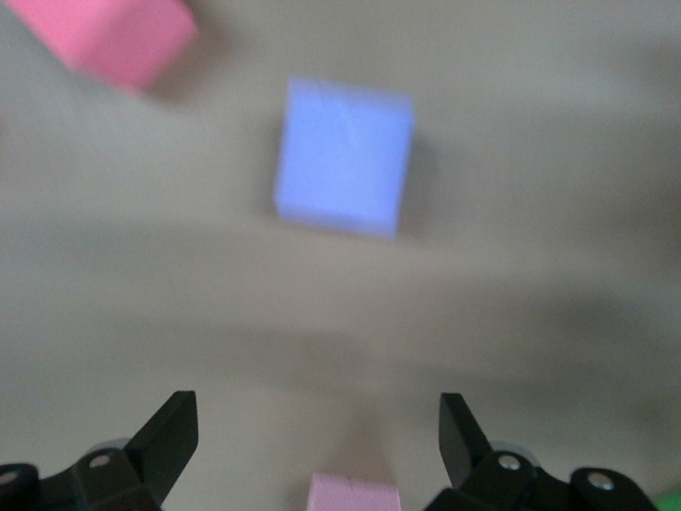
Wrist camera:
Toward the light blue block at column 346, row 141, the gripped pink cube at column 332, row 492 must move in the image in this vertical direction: up.
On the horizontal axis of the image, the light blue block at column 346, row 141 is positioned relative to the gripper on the right.
